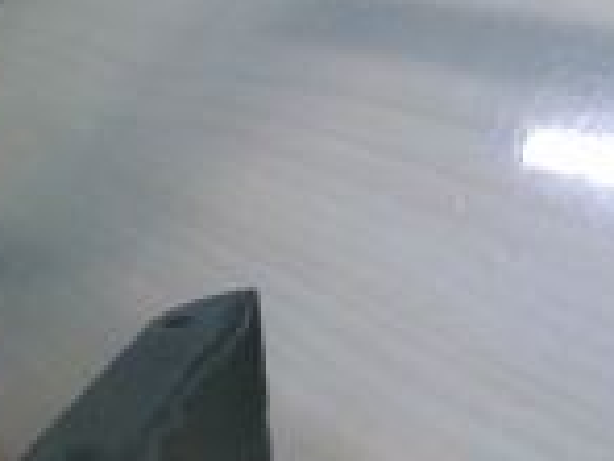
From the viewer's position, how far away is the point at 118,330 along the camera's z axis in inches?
9.51

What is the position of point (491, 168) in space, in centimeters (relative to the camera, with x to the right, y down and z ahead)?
(4.3, -1.4, 20.6)

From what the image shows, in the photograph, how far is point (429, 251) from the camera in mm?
200

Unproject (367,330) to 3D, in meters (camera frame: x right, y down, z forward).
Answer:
(0.013, 0.021, 0.195)

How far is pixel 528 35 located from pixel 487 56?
0.012m

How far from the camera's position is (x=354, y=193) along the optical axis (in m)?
0.227

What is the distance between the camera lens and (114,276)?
10.25 inches

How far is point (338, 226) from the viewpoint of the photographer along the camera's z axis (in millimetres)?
223

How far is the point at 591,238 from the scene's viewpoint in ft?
0.581

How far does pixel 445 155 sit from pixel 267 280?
53 millimetres

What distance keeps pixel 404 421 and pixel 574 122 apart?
3.16 inches

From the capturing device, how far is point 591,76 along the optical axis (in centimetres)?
20.9

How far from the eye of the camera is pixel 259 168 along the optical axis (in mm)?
257

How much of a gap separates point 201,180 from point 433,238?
89 mm

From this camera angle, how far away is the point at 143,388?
8.2 centimetres

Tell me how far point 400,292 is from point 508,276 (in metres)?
0.026

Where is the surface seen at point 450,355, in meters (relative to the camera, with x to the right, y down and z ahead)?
(0.029, 0.025, 0.178)
